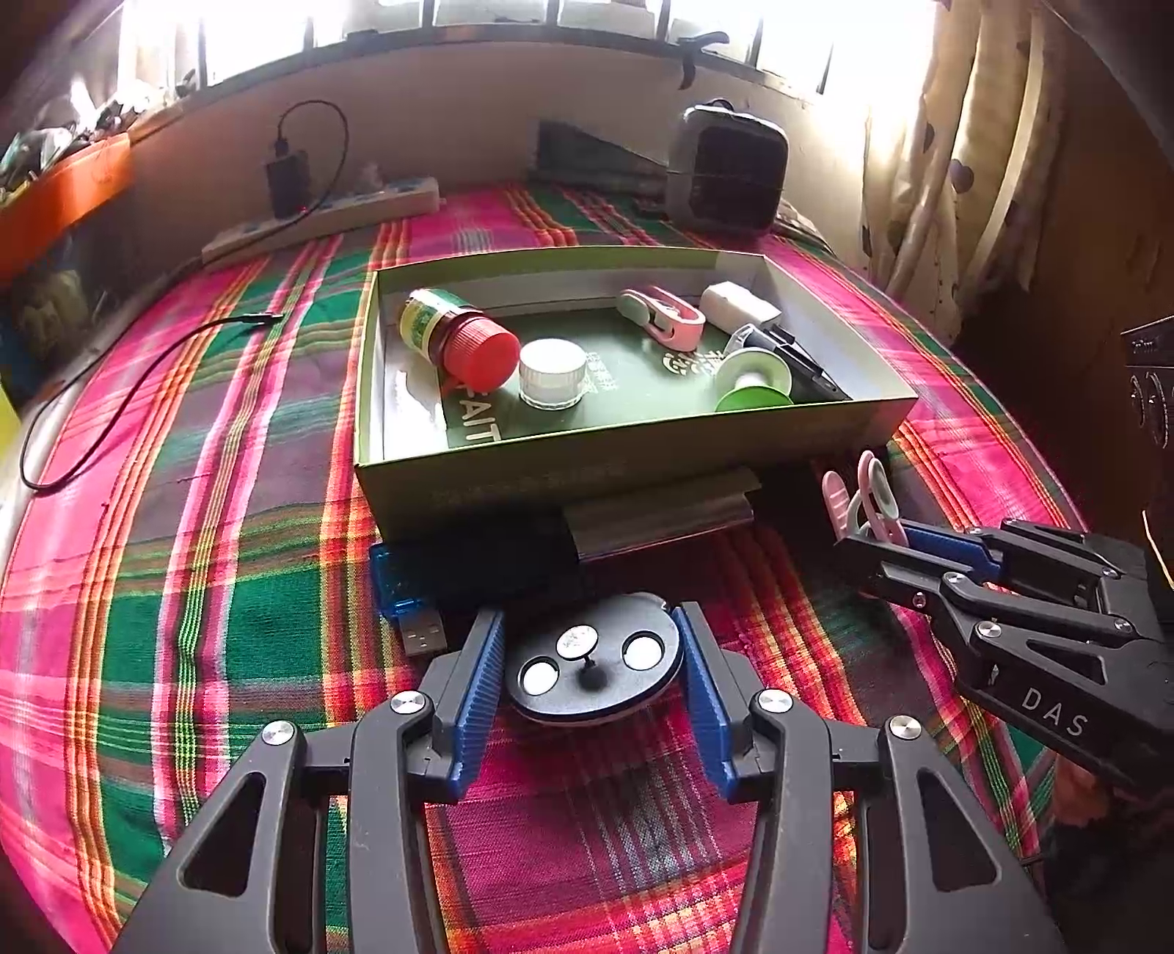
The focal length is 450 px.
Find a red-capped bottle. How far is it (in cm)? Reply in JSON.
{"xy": [458, 337], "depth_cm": 16.6}
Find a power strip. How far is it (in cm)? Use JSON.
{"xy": [323, 220], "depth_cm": 31.6}
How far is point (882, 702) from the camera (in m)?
0.119
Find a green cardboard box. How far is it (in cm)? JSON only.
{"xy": [624, 470], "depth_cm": 14.2}
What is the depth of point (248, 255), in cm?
30.0
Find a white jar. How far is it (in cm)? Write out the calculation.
Location: (552, 373)
Endpoints: (519, 375), (586, 373)
Apparent span = √((586 − 519)² + (375 − 373)²) = 67 px
Actual span ≈ 2.7 cm
Depth = focal length × actual span ÷ apparent span = 450 × 2.7 ÷ 67 = 18.1 cm
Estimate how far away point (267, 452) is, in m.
0.158
